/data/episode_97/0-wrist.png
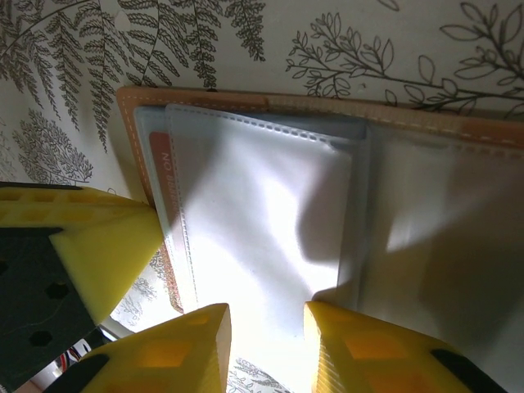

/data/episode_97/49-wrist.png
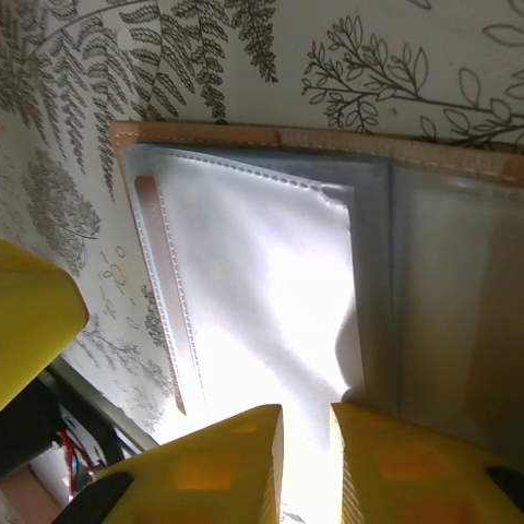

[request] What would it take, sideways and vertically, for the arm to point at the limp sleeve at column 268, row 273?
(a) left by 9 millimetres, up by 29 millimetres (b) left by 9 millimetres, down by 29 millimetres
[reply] a
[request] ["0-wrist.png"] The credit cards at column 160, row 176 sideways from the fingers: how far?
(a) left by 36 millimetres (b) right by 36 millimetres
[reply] a
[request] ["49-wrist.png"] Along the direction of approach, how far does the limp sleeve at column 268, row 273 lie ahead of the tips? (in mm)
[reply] 17 millimetres
